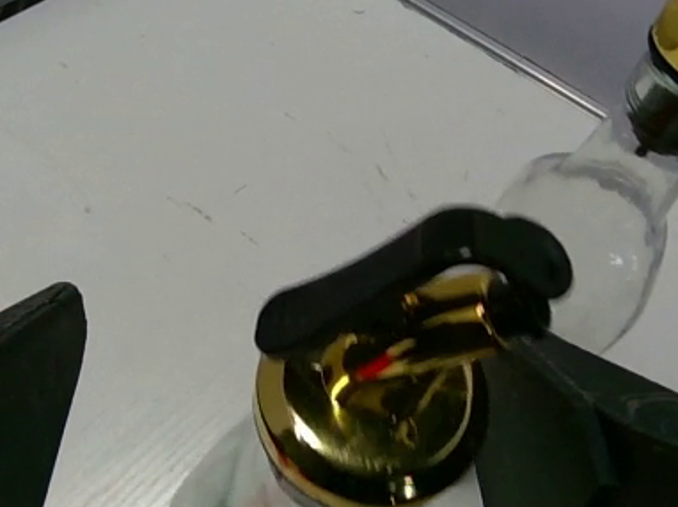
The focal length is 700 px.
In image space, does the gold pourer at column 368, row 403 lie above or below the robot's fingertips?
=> Below.
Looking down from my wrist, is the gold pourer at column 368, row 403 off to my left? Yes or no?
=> No.
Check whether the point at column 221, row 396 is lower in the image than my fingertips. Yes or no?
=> Yes.
